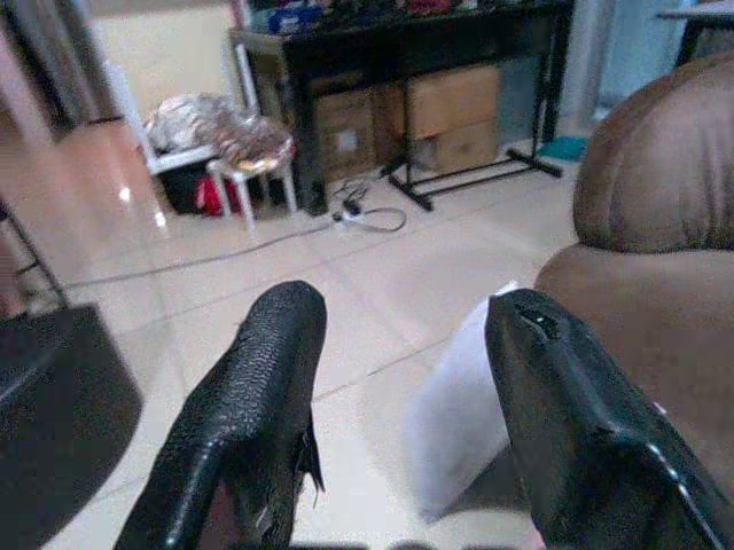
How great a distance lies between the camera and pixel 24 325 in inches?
37.28

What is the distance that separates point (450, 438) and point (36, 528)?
2.618 ft

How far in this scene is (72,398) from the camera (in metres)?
0.924

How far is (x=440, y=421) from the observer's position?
33.06 inches

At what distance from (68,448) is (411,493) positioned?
68.7 cm

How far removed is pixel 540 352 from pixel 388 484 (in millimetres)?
967

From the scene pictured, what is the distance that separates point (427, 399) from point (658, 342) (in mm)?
413

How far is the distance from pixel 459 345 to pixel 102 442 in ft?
2.601

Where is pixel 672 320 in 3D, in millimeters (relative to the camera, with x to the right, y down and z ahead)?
(435, 65, 678)

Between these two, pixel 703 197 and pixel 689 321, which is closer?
pixel 689 321

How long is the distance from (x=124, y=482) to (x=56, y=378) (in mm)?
283

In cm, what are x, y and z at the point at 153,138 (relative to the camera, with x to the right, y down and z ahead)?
(-92.9, -57.9, 194.6)

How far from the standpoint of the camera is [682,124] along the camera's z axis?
0.805 m

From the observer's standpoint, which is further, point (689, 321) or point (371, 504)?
point (371, 504)

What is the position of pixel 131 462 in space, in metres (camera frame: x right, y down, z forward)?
(-0.549, 0.422, 1.045)

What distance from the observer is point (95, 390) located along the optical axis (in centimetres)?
98.7

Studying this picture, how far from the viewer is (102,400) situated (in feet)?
3.297

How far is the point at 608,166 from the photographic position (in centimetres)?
83.3

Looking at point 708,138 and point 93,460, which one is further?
point 93,460

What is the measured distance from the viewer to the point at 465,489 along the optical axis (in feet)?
2.804

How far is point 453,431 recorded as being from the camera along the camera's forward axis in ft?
2.679
